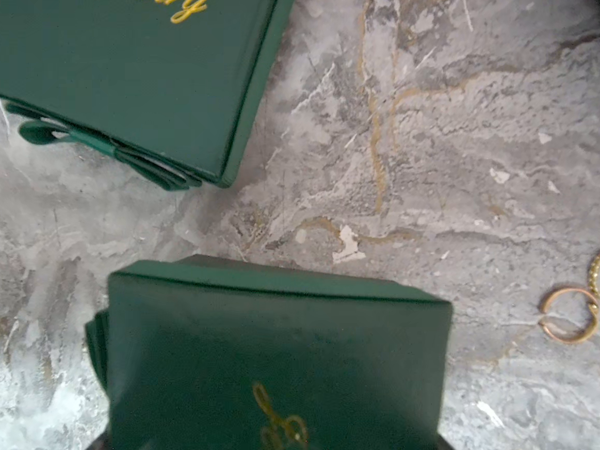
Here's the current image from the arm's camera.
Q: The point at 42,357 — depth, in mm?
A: The camera is 140 mm from the point at 42,357.
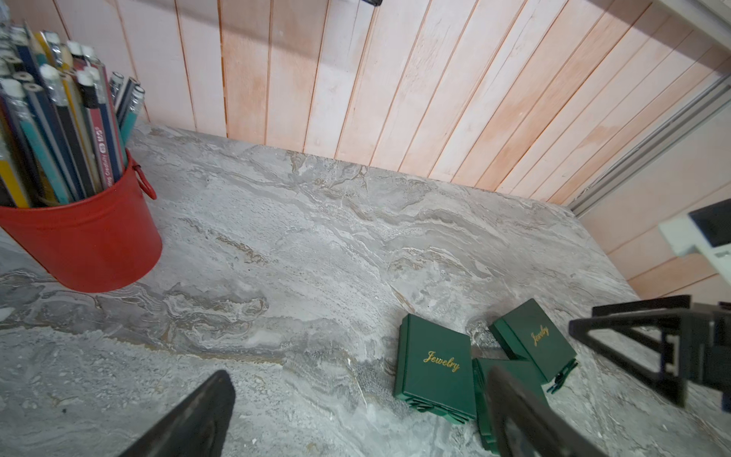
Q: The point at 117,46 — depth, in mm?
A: The camera is 352 mm from the point at 117,46.
